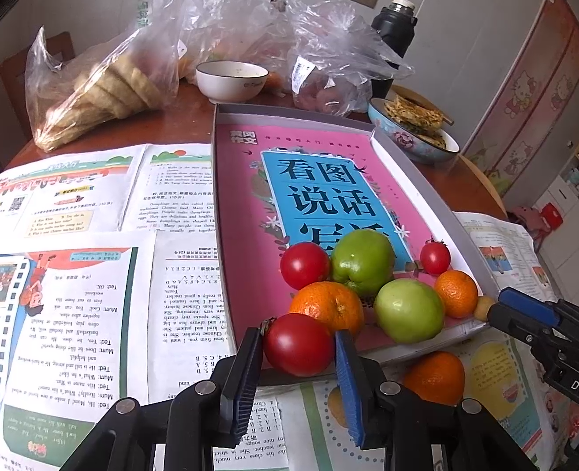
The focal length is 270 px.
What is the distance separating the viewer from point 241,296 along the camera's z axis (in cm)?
16.7

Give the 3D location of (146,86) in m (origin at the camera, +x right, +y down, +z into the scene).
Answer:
(-0.191, -0.204, 0.290)

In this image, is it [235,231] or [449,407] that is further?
[235,231]

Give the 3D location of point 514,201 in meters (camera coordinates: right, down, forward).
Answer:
(2.139, -0.401, 1.940)

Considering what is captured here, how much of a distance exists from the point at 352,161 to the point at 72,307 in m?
0.323

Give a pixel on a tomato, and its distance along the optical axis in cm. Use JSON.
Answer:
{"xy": [298, 344], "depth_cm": 10.3}

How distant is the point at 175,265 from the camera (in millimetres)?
181

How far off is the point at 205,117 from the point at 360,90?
0.260 m

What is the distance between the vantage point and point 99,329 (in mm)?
135

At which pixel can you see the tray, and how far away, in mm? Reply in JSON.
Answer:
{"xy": [421, 193], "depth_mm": 288}

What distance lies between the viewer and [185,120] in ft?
1.095

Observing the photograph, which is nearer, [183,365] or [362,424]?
[362,424]

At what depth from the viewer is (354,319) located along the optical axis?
0.441 feet

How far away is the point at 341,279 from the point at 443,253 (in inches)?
4.26

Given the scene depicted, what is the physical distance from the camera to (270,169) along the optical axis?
268 mm

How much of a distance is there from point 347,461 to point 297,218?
0.600ft

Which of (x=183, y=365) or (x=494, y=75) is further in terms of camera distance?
(x=494, y=75)

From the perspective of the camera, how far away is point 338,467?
0.111 metres

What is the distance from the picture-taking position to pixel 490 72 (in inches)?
40.01
